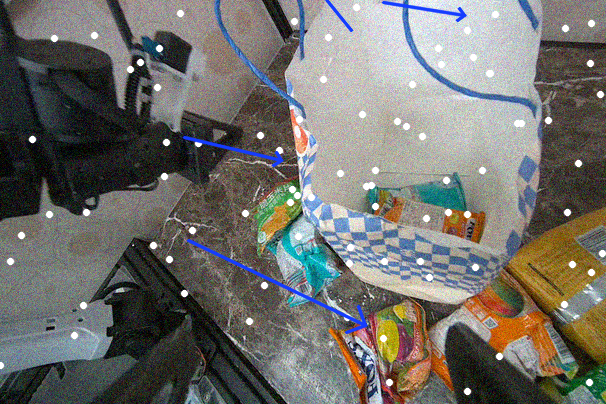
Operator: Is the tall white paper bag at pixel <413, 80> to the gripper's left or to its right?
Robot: From what I can see, right.
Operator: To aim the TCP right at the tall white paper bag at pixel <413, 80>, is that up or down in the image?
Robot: Head up to aim at the tall white paper bag at pixel <413, 80>.
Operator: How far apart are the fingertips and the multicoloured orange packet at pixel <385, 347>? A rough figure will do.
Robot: I estimate 27 cm.
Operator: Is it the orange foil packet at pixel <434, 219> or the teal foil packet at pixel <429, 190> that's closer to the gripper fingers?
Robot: The orange foil packet.
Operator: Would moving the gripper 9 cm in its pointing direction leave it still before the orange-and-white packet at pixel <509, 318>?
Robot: Yes
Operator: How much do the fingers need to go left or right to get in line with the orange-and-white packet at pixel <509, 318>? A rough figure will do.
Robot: 21 cm to the right, roughly.
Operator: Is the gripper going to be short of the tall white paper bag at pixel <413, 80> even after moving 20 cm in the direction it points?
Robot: Yes
